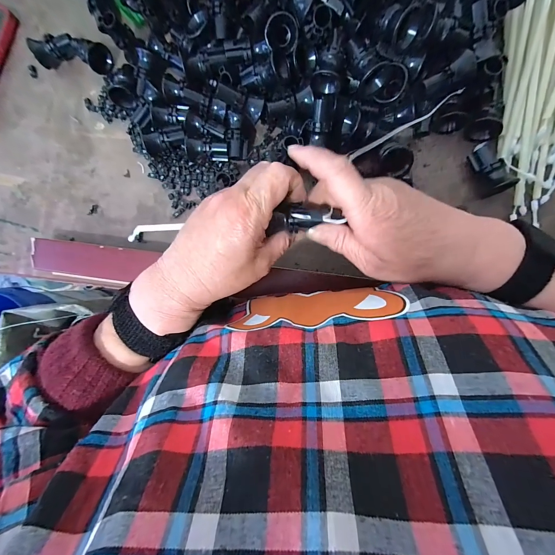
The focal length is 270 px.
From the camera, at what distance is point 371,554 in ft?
0.30

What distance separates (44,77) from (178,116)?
0.699 feet

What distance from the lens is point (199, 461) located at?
0.407ft

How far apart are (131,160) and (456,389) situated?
1.279 feet

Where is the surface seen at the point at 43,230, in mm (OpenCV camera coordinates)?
(-303, -61, 348)

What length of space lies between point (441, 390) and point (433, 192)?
9.25 inches

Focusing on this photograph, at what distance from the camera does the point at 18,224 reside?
1.172ft

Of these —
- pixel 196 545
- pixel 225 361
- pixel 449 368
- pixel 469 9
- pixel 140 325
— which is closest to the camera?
pixel 196 545

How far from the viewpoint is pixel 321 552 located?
0.09m

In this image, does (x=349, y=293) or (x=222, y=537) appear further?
(x=349, y=293)

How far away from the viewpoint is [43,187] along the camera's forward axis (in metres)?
0.35

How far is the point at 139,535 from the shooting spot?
4.01 inches

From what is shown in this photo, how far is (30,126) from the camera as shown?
1.159 feet

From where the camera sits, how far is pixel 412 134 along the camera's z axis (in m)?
0.28

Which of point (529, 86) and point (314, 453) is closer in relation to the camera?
point (314, 453)

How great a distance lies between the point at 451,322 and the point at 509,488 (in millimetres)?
76

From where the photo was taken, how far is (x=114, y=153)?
0.34m

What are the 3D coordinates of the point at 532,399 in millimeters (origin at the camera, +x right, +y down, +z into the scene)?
(112, 53, 118)

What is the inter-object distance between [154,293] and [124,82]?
0.917 ft

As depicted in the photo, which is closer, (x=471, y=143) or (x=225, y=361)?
(x=225, y=361)

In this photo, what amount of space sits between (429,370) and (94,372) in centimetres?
21.3

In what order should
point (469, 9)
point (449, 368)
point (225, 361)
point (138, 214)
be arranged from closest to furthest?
point (449, 368), point (225, 361), point (469, 9), point (138, 214)

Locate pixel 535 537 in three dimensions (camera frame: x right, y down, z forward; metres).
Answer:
(0.088, 0.089, 0.092)
